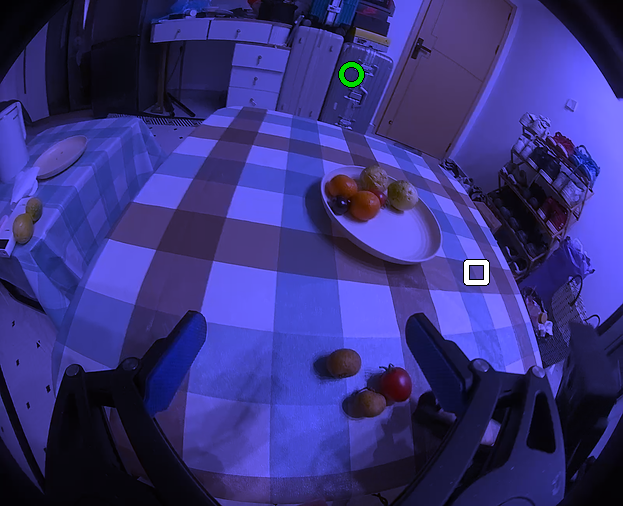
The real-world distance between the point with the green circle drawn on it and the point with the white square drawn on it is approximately 143 cm.
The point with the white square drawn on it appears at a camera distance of 34 cm.
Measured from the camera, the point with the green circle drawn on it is 122 cm away.
